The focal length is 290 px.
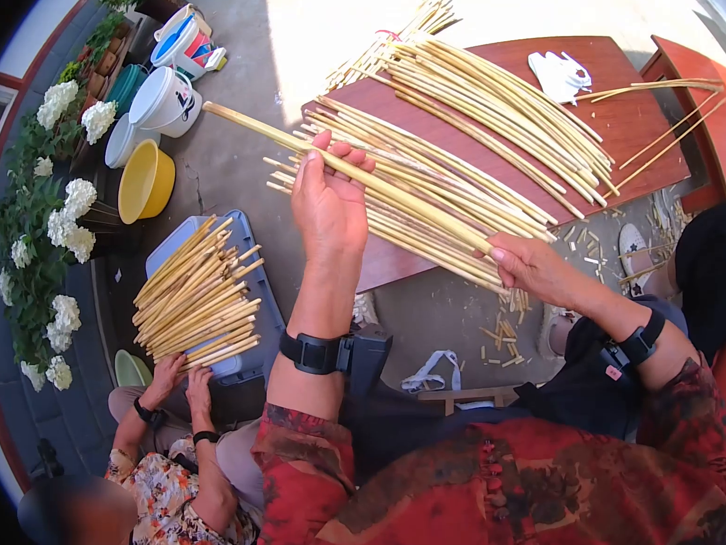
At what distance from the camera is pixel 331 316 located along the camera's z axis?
0.860 feet

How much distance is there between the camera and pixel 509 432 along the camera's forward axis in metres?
0.263

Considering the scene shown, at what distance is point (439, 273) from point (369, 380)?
18.79 inches

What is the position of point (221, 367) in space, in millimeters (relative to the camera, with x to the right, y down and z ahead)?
(-368, 243, 650)

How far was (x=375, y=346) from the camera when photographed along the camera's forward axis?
0.841 feet

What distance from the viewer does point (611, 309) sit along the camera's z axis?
210 millimetres

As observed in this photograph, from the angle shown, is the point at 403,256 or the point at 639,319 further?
the point at 403,256

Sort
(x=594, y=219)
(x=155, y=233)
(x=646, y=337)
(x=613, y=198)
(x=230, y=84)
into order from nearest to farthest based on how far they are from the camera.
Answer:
(x=646, y=337), (x=613, y=198), (x=594, y=219), (x=230, y=84), (x=155, y=233)

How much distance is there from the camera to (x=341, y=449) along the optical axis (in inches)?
10.69

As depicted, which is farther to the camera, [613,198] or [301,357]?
[613,198]

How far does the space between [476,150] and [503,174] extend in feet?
0.223

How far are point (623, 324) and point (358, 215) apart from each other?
0.301 meters

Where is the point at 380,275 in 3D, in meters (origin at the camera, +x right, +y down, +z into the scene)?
(0.032, 0.005, 0.541)

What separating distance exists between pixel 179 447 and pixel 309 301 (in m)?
0.707

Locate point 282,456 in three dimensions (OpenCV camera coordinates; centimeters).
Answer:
(-8.0, 17.3, 22.5)

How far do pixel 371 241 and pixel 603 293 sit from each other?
0.399 metres

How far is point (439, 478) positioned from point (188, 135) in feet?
4.434

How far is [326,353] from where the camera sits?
25.6 centimetres

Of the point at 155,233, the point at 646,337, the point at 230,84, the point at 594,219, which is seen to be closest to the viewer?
the point at 646,337

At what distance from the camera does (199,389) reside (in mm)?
574

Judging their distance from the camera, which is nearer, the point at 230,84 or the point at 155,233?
the point at 230,84

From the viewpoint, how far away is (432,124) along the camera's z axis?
0.502 metres

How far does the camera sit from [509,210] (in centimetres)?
44.7
